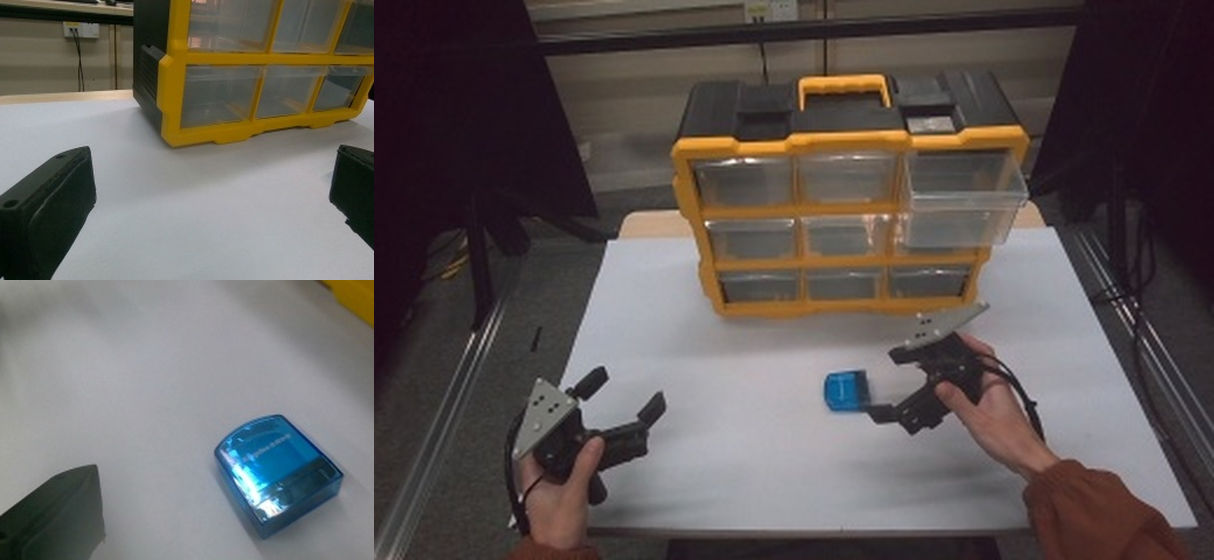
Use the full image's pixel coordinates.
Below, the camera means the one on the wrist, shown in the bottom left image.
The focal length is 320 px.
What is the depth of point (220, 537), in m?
0.172
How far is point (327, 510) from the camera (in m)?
0.171
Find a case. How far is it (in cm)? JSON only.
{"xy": [277, 475], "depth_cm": 16.5}
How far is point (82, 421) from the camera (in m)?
0.233
